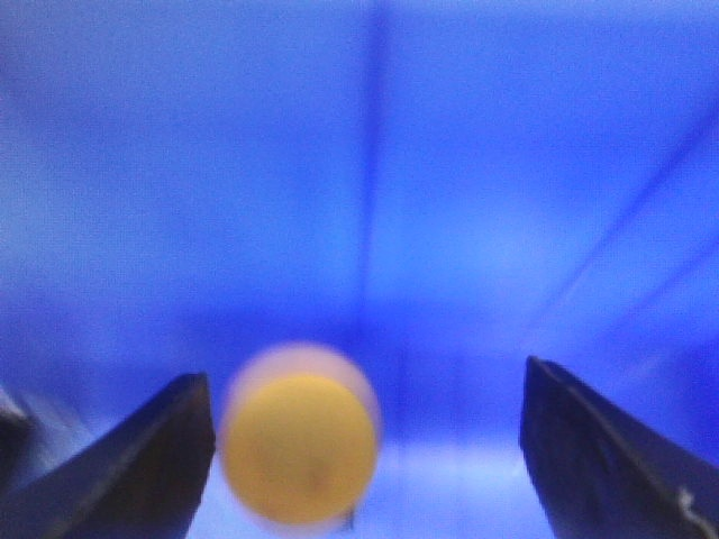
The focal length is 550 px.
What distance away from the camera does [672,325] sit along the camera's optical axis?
0.660 ft

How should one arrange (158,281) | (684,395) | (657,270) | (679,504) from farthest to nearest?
1. (684,395)
2. (158,281)
3. (657,270)
4. (679,504)

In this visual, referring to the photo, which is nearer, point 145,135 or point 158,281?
point 145,135

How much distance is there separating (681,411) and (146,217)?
8.29 inches

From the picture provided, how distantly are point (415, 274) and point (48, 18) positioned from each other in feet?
0.388

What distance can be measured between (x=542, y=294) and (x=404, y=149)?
0.285 feet

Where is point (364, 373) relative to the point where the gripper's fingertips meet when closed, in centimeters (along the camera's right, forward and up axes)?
(0.1, 11.2, -1.6)

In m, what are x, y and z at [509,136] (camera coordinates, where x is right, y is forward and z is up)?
(0.033, 0.121, 0.026)

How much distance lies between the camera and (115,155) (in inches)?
5.28

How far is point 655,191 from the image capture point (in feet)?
0.444

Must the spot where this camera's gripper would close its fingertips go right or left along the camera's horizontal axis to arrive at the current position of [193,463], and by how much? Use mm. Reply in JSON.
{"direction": "left", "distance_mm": 33}

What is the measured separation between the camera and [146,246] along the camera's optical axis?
0.172m

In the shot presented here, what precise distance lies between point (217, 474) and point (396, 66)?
175 mm

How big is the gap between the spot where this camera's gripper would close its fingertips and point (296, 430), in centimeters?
3.5

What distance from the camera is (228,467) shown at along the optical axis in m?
0.140

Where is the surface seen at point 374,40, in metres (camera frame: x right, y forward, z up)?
(0.003, 0.101, 0.039)

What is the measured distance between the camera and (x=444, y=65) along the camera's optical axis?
0.105 meters

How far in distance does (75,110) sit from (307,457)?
98 mm

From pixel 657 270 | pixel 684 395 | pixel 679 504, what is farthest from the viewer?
pixel 684 395

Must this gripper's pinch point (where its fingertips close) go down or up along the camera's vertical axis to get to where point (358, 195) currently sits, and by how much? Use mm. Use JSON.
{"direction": "up", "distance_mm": 48}

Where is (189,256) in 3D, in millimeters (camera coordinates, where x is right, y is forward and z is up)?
(-53, 176, 0)

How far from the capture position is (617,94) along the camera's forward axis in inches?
4.32

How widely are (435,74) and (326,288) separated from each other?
0.098m

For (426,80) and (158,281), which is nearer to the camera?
(426,80)

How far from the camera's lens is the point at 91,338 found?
0.229 metres

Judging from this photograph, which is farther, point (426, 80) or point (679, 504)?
point (426, 80)

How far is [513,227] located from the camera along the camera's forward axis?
15.2cm
